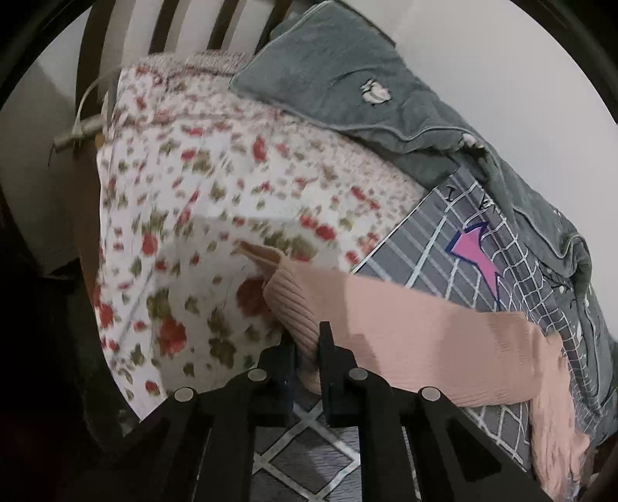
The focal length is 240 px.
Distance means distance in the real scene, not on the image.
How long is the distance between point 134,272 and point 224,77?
431 mm

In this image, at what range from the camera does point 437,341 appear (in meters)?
0.153

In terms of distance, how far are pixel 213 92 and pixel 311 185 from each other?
0.269m

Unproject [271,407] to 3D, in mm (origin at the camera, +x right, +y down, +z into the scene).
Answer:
(-11, 44, 66)

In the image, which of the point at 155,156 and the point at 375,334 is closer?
the point at 375,334

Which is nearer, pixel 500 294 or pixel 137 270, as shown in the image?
pixel 137 270

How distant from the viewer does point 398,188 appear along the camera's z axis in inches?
12.41

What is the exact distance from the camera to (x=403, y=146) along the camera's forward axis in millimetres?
354

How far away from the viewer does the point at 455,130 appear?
0.954 ft

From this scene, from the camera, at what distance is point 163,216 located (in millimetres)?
150

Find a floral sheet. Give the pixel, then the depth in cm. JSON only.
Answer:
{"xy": [201, 216], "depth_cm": 14.9}

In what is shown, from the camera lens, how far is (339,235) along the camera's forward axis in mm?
187

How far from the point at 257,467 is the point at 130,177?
0.773 feet

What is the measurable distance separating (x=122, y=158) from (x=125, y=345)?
0.563 ft

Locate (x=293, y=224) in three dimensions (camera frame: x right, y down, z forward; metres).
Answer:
(-0.009, -0.033, 0.176)

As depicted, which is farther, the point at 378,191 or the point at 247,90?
the point at 247,90

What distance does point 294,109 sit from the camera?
13.99 inches

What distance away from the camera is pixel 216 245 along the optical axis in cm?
14.6
